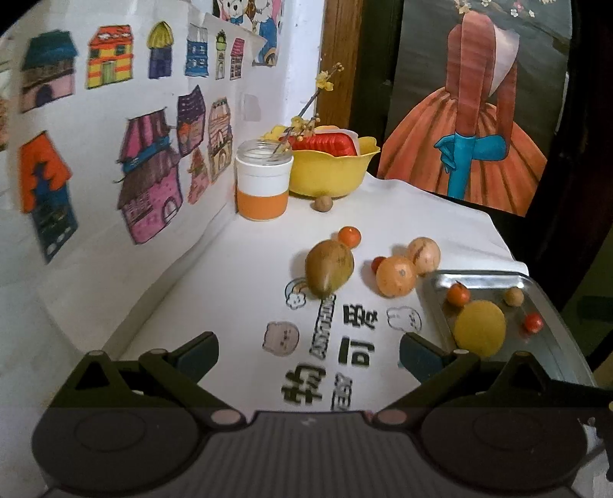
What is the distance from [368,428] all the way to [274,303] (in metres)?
0.241

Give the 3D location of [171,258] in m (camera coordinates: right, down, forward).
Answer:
(-0.137, -0.007, 0.262)

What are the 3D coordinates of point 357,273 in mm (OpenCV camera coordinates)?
(59, 9, 345)

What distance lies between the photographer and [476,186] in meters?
0.793

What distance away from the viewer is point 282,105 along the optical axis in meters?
0.543

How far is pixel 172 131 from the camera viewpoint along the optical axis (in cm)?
21.3

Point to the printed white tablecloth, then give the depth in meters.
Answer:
(237, 268), 0.330 meters

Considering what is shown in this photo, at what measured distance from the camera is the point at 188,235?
0.283m

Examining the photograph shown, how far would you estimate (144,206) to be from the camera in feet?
0.693

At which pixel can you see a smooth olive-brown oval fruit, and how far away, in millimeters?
(329, 266), 283 millimeters

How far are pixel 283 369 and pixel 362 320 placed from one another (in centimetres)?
10.0

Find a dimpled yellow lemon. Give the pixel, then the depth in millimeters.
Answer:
[479, 329], 229 millimeters

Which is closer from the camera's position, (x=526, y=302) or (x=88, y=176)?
(x=88, y=176)

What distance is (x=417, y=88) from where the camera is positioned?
2.144ft

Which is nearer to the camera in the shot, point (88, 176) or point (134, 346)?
point (88, 176)

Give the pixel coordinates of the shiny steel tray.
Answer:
(554, 352)

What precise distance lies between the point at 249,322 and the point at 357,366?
110mm

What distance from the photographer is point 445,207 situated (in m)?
0.544

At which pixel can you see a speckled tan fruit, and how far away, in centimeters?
(423, 255), 33.6 centimeters

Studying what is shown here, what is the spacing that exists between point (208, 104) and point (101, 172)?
0.158 m

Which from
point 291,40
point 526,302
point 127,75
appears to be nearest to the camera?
point 127,75

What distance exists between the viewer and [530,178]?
726 millimetres
